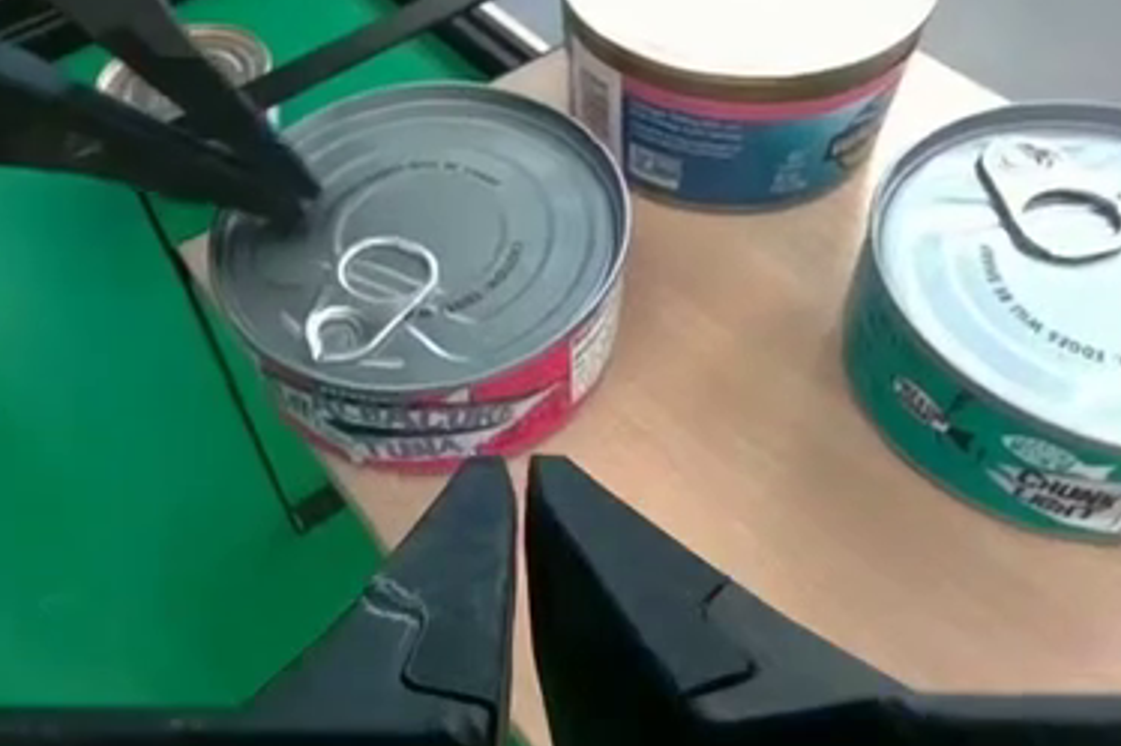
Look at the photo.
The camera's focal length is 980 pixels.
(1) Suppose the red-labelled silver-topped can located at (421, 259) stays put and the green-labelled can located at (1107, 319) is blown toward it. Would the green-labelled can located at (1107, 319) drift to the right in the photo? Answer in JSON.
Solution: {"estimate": "no"}
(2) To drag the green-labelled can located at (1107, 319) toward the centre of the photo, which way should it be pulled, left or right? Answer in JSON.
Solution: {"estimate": "left"}
